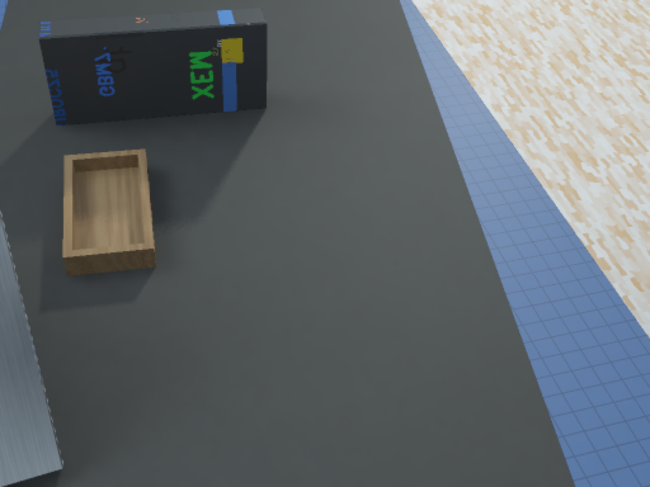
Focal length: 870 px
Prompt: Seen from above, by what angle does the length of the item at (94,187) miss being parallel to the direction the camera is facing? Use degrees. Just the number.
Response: 14

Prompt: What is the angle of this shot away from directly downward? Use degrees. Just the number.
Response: 45

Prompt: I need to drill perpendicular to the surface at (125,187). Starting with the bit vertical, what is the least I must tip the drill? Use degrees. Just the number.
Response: 0

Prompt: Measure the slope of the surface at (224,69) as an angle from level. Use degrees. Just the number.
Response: 90

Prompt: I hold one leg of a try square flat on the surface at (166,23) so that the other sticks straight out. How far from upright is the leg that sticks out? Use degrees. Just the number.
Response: 2

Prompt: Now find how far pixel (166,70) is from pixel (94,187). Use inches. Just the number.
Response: 3

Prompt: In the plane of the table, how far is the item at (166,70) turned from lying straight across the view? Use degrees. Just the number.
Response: 12

